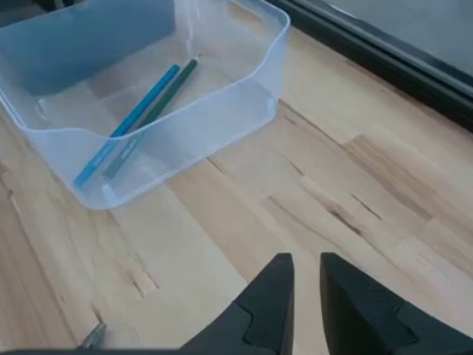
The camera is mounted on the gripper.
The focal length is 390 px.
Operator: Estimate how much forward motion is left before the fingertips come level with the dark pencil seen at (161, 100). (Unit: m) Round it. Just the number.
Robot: 0.25
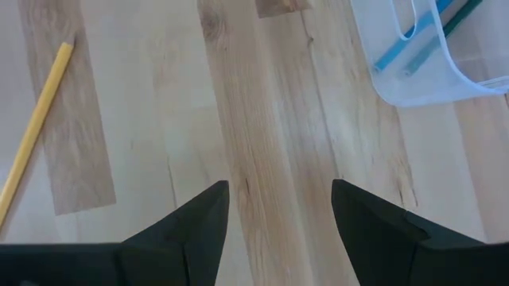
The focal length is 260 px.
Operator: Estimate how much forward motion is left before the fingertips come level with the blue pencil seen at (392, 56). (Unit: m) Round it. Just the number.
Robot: 0.11
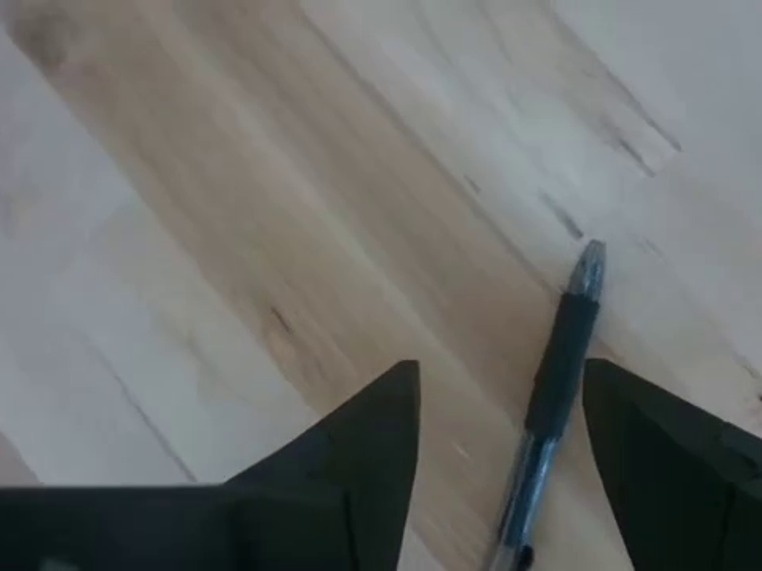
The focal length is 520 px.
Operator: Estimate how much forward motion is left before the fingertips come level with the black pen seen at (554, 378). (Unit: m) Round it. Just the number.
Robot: 0.03
